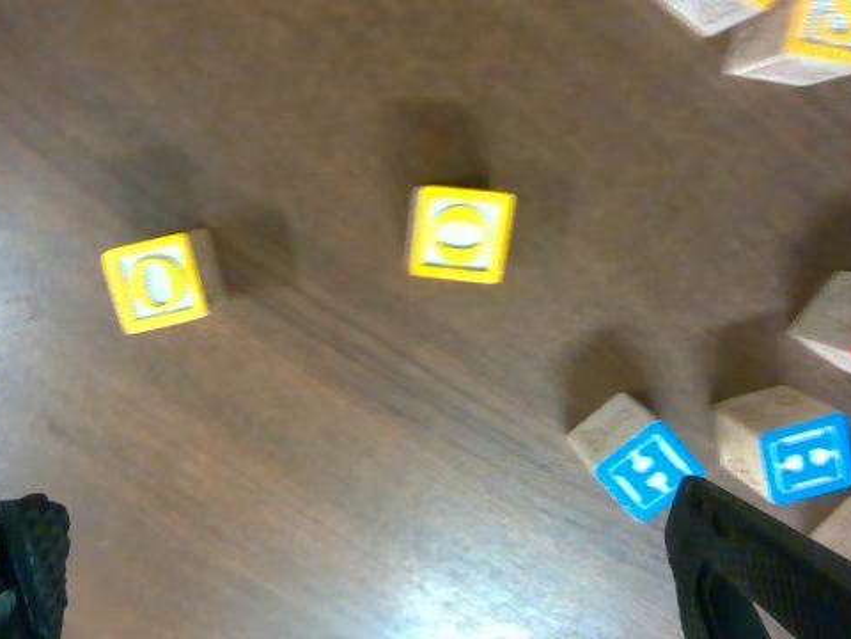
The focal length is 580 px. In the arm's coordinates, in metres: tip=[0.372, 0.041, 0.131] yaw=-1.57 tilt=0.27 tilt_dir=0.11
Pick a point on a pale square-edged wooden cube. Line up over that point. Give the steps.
Pale square-edged wooden cube: at (816, 41)
Where the gripper would land: (358, 339)
Error right in the picture ≈ 0.140 m
Error up in the picture ≈ 0.105 m
Picture right, in the arm's axes = (cos(yaw), sin(yaw)) = (cos(-1.57), sin(-1.57)) = (0.001, -1.000)
Picture up, in the arm's axes = (-sin(yaw), cos(yaw)) = (1.000, 0.001)
Move = error right × picture right + error up × picture up = 0.140 × (0.001, -1.000) + 0.105 × (1.000, 0.001) = (0.105, -0.140) m
Target = tip + move = (0.372, 0.041) + (0.105, -0.140) = (0.477, -0.099) m
Distance to move = √(0.105² + (-0.140)²) = 0.175 m
Lined up before moving (within 0.02 m)? 0.175 ≥ 0.02, so no
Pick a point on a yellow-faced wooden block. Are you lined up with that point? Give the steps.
Yellow-faced wooden block: at (162, 272)
Where the gripper would land: (358, 339)
Error right in the picture ≈ -0.067 m
Error up in the picture ≈ 0.030 m
Picture right, in the arm's axes = (cos(yaw), sin(yaw)) = (cos(-1.57), sin(-1.57)) = (0.001, -1.000)
Picture up, in the arm's axes = (-sin(yaw), cos(yaw)) = (1.000, 0.001)
Move = error right × picture right + error up × picture up = -0.067 × (0.001, -1.000) + 0.030 × (1.000, 0.001) = (0.030, 0.067) m
Target = tip + move = (0.372, 0.041) + (0.030, 0.067) = (0.402, 0.108) m
Distance to move = √(0.030² + 0.067²) = 0.073 m
Lined up (within 0.02 m)? 0.073 ≥ 0.02, so no
